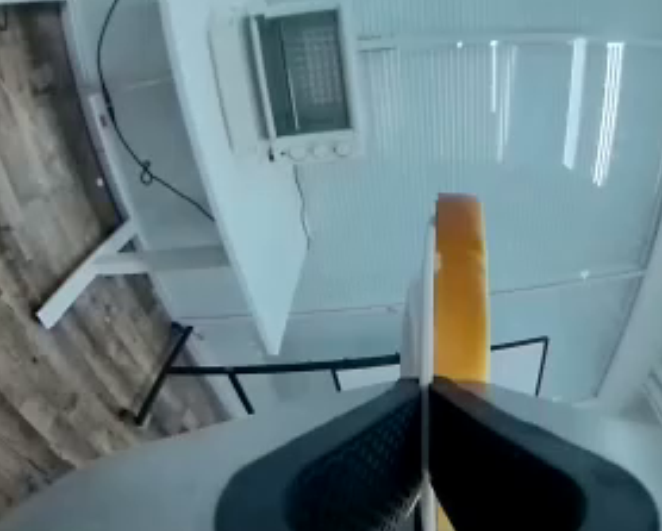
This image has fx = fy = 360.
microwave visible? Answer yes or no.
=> yes
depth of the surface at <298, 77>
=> about 106 cm
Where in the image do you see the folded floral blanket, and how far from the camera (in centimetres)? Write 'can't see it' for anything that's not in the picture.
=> can't see it
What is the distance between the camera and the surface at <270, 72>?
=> about 87 cm
